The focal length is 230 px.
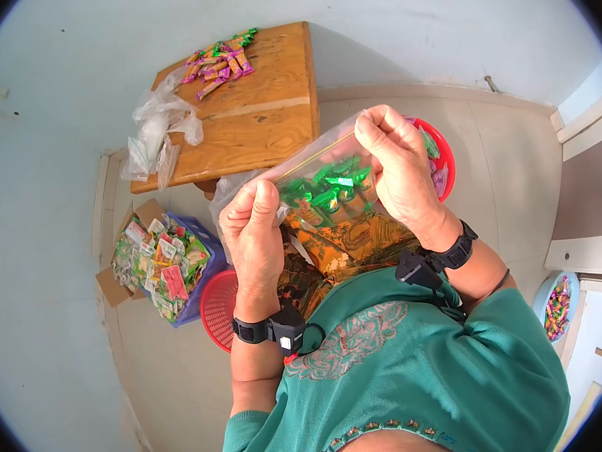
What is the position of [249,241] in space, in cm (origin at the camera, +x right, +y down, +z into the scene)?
(-4.8, 1.5, 21.3)

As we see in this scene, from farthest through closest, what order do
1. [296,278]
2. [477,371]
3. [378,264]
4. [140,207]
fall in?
[140,207] → [296,278] → [378,264] → [477,371]

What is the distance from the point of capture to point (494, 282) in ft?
0.73

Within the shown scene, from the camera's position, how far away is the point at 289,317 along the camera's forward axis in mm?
254

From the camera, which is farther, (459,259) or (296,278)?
(296,278)

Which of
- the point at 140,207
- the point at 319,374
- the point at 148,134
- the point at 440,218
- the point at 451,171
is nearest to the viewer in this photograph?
the point at 440,218

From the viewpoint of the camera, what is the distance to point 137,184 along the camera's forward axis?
56.3 cm

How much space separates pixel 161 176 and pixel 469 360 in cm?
67.9

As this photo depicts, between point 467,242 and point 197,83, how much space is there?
0.76 m

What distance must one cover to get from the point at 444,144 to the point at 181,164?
2.846ft

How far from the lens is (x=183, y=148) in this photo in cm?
52.5

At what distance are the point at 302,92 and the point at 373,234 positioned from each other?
0.35 metres

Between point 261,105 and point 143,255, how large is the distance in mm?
759

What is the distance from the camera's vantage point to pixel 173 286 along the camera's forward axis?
778 mm

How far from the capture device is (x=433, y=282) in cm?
25.5

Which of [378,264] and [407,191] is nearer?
[407,191]

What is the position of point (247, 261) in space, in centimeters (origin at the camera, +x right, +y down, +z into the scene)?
(-5.3, 3.5, 22.2)

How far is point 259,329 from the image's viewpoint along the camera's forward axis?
27.0 centimetres

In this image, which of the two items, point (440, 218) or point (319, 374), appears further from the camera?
point (319, 374)

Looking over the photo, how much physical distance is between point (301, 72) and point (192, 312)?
3.146ft

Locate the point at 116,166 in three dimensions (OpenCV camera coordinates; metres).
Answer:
(-1.331, -0.423, 1.232)

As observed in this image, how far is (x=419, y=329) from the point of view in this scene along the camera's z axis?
0.22 m

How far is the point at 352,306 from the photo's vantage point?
1.123 feet
